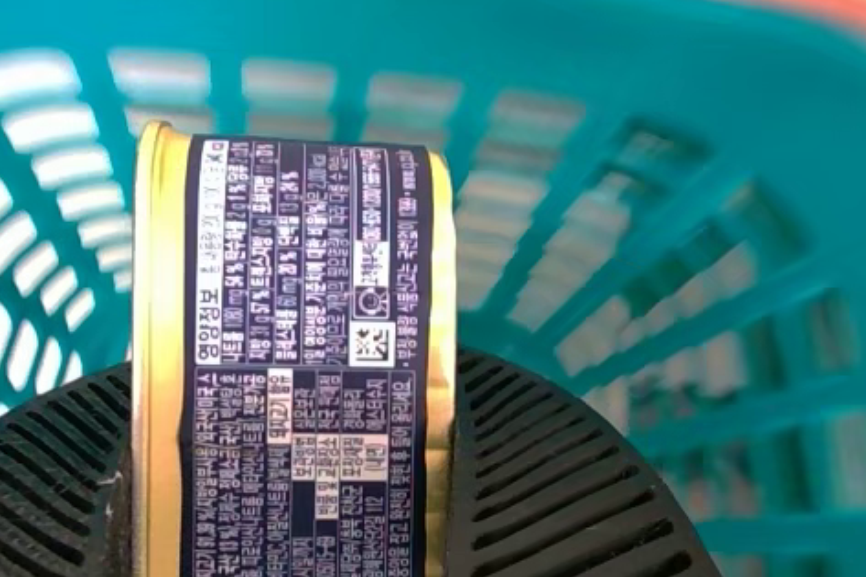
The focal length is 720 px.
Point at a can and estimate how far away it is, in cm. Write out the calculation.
Pixel: (297, 284)
Opposite edges: (134, 410), (452, 412)
Apparent size = √((452 − 134)² + (412 − 410)²) = 318 px
Real size ≈ 4.7 cm
Distance from the camera = focal length × real size ÷ apparent size = 720 × 4.7 ÷ 318 = 10.6 cm
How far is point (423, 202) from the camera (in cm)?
11.1
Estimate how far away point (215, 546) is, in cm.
10.6
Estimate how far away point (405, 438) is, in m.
0.108
